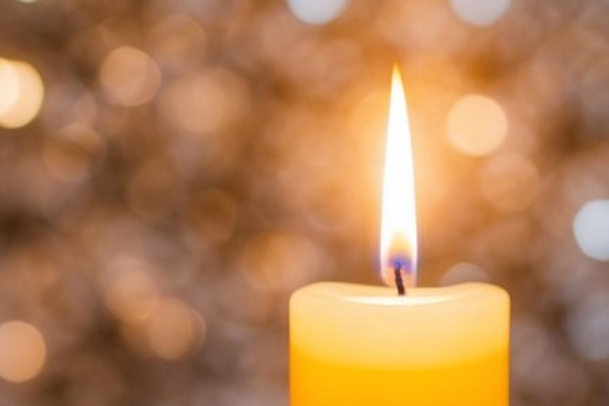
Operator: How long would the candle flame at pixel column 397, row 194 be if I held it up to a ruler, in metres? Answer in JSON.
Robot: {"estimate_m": 0.078}
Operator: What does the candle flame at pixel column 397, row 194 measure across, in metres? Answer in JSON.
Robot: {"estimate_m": 0.012}
